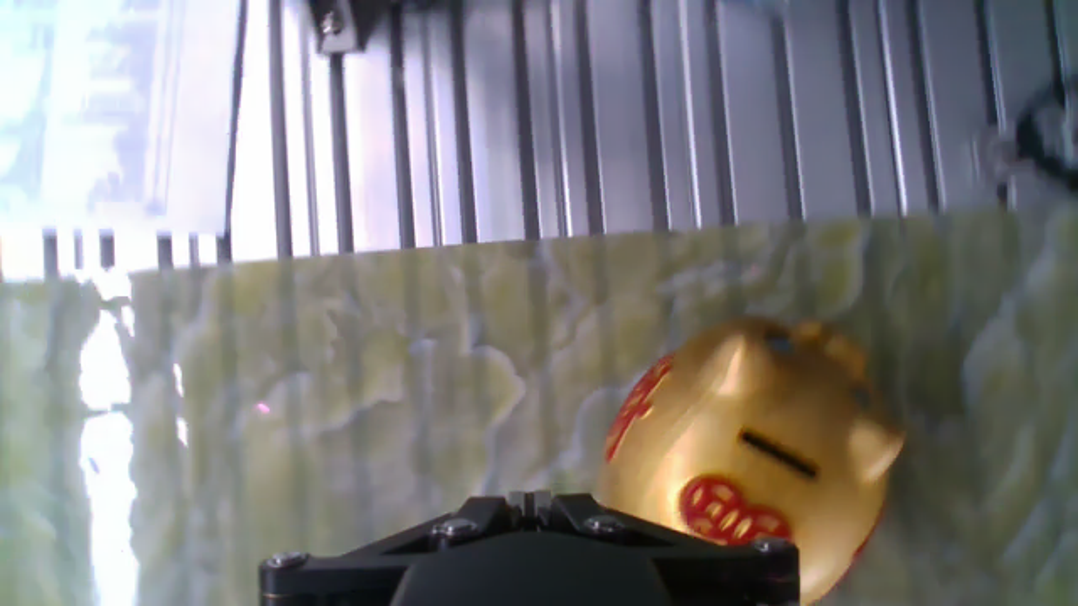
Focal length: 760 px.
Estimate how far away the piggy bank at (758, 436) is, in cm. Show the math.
Physical span: about 12.1 cm
Edges: (641, 379), (883, 497)
Span in pixels = sqrt((883 - 641)^2 + (497 - 379)^2) = 269 px
Depth = focal length * physical span / span in pixels = 760 * 12.1 / 269 = 34.2 cm
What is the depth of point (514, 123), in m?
0.472
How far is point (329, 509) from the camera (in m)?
0.468
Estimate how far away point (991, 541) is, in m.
0.434
